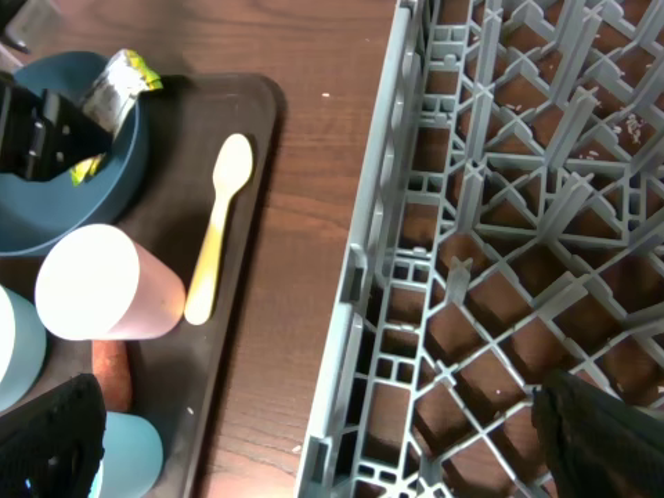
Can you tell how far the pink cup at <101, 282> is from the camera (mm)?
279mm
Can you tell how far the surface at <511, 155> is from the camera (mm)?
321mm
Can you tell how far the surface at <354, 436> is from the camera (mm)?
290mm
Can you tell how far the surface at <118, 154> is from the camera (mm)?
405mm
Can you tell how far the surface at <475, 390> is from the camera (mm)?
293mm
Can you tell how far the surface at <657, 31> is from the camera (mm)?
320mm
